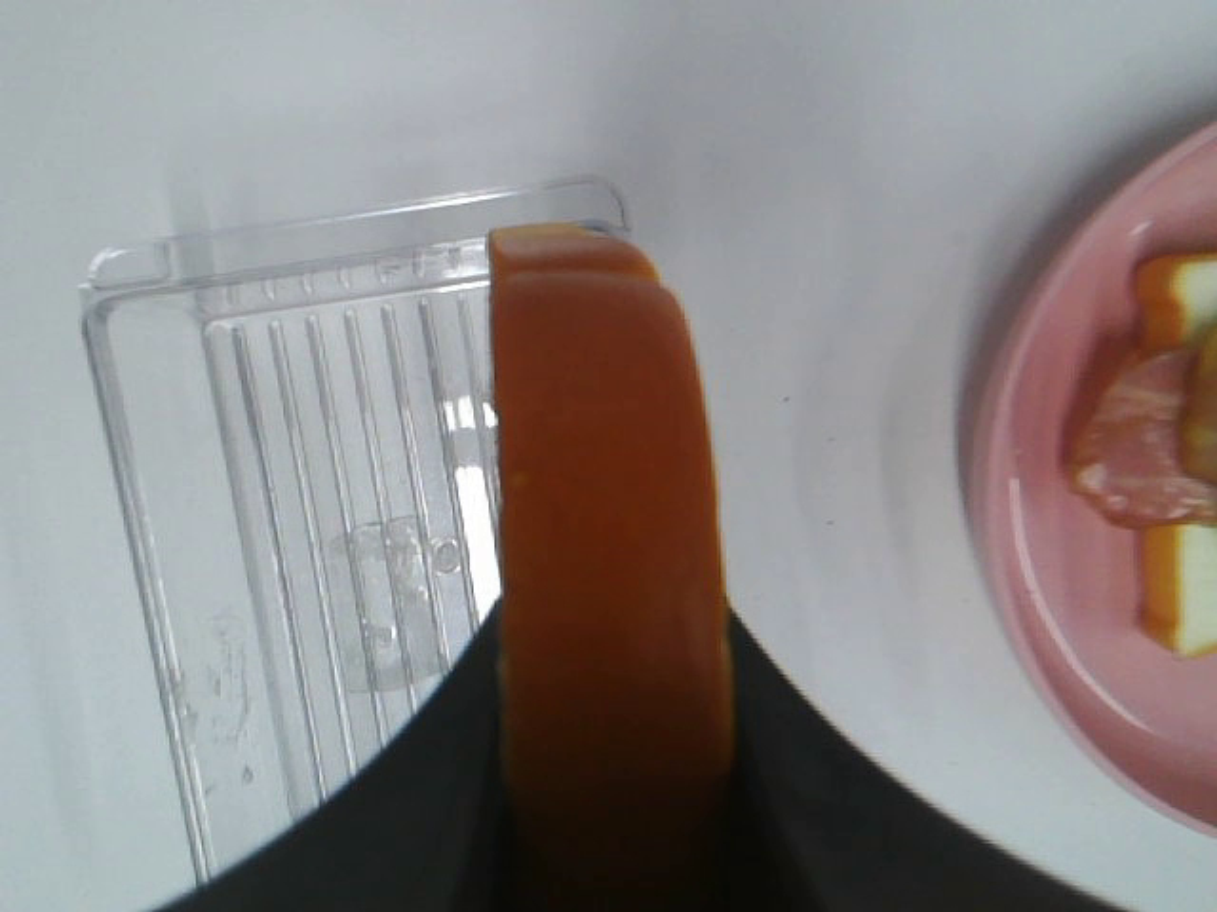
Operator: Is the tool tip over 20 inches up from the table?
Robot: Nope
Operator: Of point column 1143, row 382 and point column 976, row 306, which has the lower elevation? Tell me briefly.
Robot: It's point column 976, row 306.
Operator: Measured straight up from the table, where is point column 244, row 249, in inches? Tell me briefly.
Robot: It's 1.8 inches up.
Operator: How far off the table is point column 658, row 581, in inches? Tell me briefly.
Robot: Its height is 8.1 inches.
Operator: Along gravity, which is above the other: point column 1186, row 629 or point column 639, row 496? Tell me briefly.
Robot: Point column 639, row 496 is higher.
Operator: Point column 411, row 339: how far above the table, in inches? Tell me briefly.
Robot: It's 0.0 inches up.
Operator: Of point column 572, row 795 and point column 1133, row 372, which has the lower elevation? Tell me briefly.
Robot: Point column 1133, row 372 is lower.
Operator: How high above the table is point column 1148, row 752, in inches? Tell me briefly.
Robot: It's 0.6 inches up.
